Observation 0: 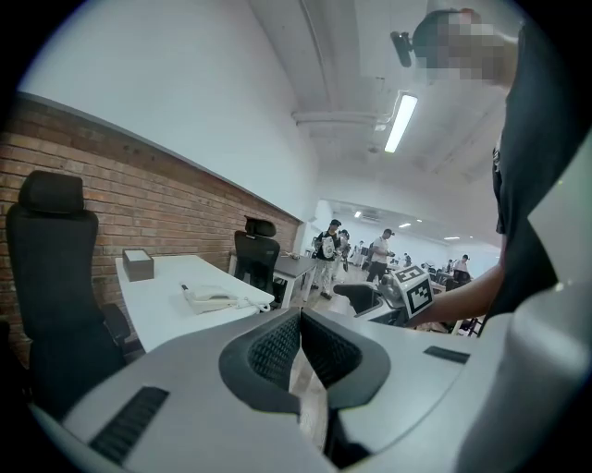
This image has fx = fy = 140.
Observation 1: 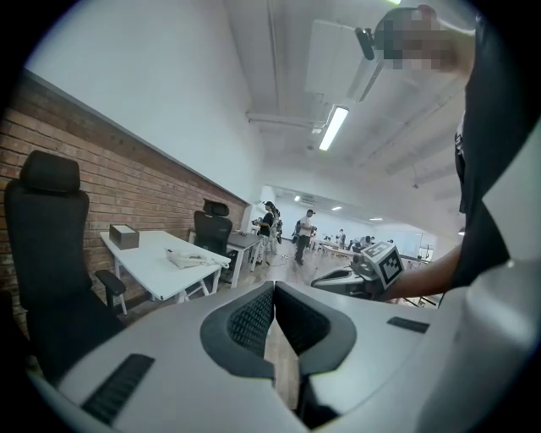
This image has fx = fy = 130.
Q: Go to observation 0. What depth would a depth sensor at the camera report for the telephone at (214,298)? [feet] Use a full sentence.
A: The distance from the camera to the telephone at (214,298) is 1.5 feet.
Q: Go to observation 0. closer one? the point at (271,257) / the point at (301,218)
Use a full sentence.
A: Of the point at (301,218) and the point at (271,257), the one nearer the lens is the point at (271,257).
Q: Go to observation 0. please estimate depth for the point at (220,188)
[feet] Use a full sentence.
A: The z-distance from the camera to the point at (220,188) is 3.8 feet.
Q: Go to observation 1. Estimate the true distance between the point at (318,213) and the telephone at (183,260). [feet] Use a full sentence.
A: The segment joining the point at (318,213) and the telephone at (183,260) has a length of 16.0 feet.
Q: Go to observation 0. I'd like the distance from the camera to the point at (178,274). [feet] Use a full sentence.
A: Along the camera's viewing axis, the point at (178,274) is 2.1 feet out.
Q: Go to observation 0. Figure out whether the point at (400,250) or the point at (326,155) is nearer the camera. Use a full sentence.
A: When the point at (326,155) and the point at (400,250) are compared by distance to the camera, the closer is the point at (326,155).
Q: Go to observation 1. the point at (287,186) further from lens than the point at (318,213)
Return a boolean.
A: False
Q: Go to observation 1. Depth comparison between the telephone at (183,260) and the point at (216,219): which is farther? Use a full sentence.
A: From the camera's viewpoint, the farther of the telephone at (183,260) and the point at (216,219) is the point at (216,219).
